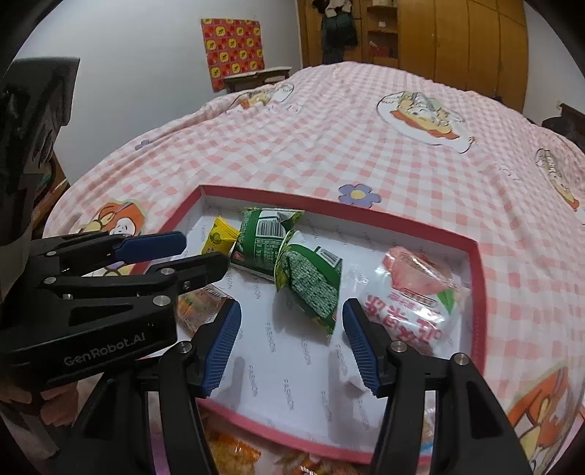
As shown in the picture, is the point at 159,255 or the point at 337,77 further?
the point at 337,77

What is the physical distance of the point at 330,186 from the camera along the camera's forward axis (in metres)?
0.262

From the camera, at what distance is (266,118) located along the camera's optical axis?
462mm

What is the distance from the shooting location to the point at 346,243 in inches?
7.66

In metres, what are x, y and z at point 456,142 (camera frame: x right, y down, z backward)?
(0.386, -0.244, -0.386)

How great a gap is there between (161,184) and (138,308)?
305 millimetres

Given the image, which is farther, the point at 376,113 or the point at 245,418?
the point at 376,113

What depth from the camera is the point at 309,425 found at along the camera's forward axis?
0.113 meters

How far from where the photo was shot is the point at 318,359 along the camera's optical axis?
0.141 m

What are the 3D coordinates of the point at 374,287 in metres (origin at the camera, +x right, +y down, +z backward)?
(0.053, 0.027, -0.137)

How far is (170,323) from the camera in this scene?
7.0 centimetres

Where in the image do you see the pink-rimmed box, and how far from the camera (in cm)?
[479,277], 13.1 cm

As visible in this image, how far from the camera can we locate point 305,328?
155 mm

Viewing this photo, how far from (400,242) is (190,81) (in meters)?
2.019

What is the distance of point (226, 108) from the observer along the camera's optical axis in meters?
0.594

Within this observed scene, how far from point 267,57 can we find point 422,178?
2.756 metres

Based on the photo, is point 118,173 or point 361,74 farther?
point 361,74

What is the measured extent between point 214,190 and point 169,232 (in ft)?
0.290
